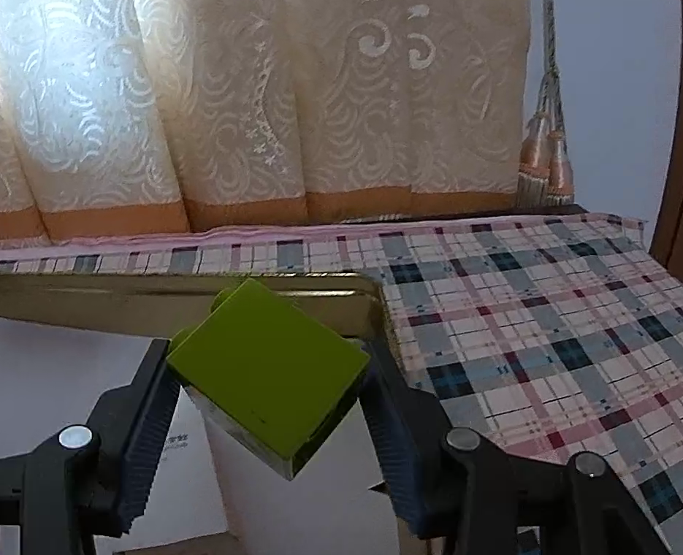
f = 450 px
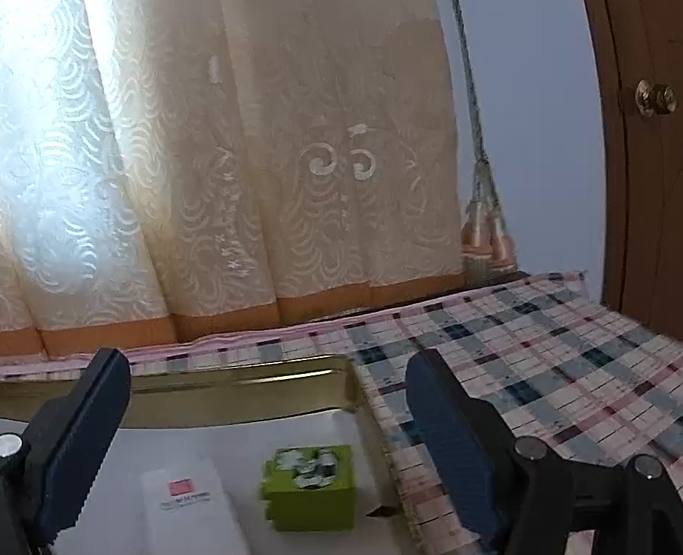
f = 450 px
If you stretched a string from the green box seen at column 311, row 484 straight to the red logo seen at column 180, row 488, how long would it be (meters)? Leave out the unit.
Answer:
0.06
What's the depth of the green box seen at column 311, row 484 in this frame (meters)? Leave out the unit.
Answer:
0.19
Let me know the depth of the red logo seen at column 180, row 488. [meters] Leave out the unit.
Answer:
0.19
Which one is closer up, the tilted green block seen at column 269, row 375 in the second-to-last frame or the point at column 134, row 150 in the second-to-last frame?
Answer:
tilted green block seen at column 269, row 375 in the second-to-last frame
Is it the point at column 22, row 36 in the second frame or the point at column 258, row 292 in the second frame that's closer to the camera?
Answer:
point at column 22, row 36 in the second frame
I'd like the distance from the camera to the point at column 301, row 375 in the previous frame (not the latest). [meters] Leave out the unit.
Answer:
0.10
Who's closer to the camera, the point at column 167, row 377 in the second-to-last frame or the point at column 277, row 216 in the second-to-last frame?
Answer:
point at column 167, row 377 in the second-to-last frame
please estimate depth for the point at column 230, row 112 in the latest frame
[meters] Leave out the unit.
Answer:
0.36
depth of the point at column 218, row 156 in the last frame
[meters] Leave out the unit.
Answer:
0.37
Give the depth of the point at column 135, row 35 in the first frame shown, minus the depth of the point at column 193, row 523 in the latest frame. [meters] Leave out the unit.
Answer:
0.10
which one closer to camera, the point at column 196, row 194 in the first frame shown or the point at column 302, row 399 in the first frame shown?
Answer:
point at column 302, row 399 in the first frame shown
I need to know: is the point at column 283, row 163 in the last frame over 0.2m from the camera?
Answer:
yes
